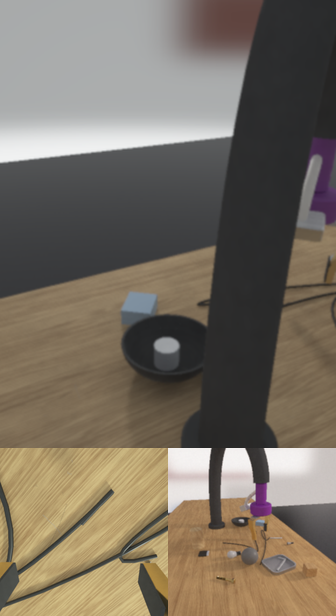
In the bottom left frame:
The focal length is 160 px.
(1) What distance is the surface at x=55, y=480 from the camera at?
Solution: 0.127 metres
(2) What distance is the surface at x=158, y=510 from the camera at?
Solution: 0.135 metres
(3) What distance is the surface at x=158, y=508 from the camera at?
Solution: 0.135 metres
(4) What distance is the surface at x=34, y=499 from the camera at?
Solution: 0.132 metres
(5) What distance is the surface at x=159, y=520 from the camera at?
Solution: 0.134 metres
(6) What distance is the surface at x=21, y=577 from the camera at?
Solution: 0.158 metres
